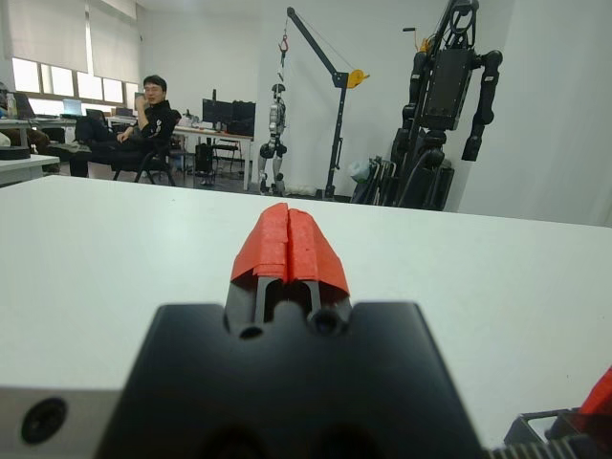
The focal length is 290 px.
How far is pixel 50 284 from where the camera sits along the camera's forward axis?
0.246 metres

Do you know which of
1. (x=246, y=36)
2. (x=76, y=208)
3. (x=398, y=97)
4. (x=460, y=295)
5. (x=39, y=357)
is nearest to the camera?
(x=39, y=357)

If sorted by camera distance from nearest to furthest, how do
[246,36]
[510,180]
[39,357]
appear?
[39,357], [510,180], [246,36]

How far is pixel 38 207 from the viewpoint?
403mm

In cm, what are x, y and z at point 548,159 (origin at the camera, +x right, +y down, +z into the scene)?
(158.2, -49.3, 171.8)

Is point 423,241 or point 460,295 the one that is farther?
point 423,241

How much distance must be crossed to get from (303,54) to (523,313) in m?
2.620

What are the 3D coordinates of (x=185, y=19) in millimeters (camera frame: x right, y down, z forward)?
(-1243, -2670, 3451)

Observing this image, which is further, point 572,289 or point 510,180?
point 510,180

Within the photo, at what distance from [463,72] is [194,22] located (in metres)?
3.487

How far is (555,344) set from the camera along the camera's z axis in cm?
25.2

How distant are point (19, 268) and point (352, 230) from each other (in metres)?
0.413

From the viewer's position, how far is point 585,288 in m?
0.378

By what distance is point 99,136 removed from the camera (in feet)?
7.096

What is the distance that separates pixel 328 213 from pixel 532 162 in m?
1.928

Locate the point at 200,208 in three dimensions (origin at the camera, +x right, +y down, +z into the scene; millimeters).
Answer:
(-149, -54, 490)

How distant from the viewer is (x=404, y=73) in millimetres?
2372

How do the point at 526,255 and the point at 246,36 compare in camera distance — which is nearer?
the point at 526,255

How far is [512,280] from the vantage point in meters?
0.371

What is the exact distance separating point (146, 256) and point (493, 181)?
2.215 m

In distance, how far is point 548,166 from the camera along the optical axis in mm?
1727

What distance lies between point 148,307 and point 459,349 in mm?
254

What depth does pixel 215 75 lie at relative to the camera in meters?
3.581
